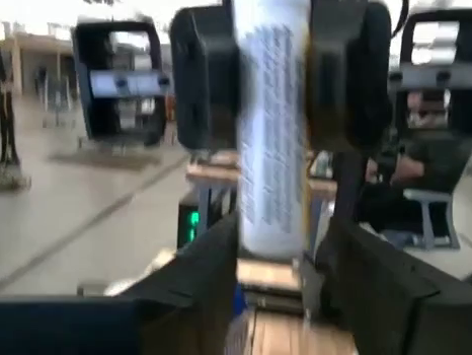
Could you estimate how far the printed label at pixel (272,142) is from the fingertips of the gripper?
37 millimetres

